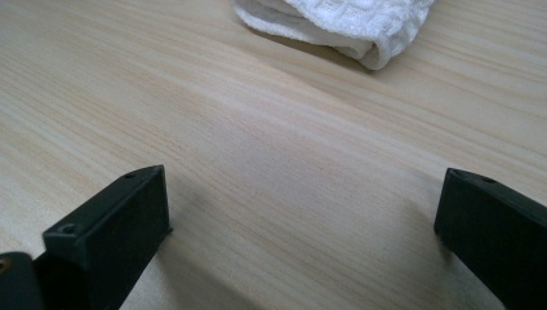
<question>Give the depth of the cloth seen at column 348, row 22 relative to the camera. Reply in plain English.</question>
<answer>11.1 cm, roughly.</answer>
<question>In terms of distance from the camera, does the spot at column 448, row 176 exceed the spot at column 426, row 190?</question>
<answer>no</answer>
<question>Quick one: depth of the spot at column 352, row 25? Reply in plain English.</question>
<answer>Maybe 11.1 cm.</answer>
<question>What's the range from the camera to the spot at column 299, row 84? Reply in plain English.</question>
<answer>It's 12.5 cm away.</answer>
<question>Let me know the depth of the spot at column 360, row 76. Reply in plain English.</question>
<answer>Close to 12.7 cm.</answer>
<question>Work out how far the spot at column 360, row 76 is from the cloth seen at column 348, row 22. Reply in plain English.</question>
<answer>I get 2.5 cm.</answer>
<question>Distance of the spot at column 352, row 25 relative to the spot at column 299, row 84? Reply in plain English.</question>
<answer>That's roughly 3.2 cm.</answer>
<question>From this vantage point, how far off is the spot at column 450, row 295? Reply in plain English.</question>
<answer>That's 8.6 cm.</answer>
